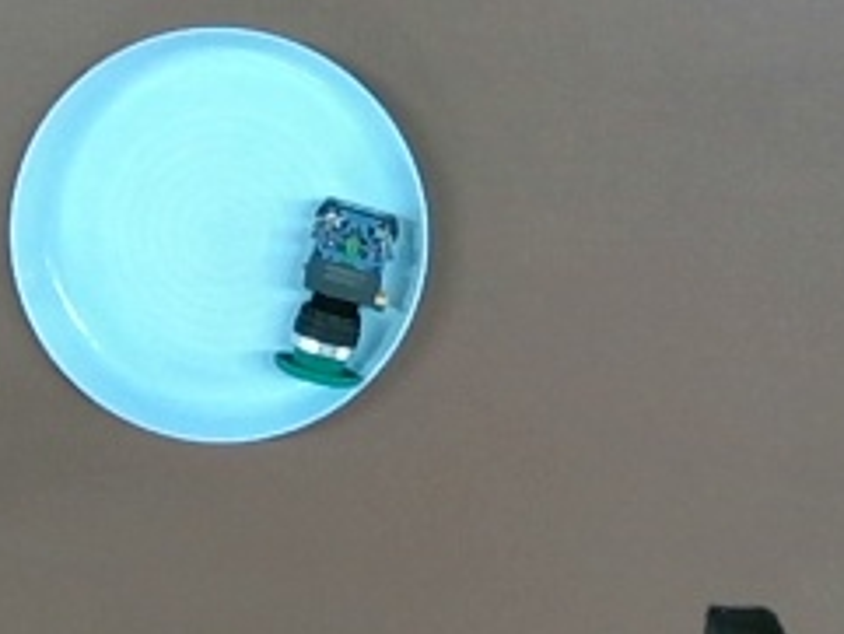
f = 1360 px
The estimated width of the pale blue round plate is 186 millimetres.
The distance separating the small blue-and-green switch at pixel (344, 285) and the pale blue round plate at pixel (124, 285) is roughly 105 millimetres.
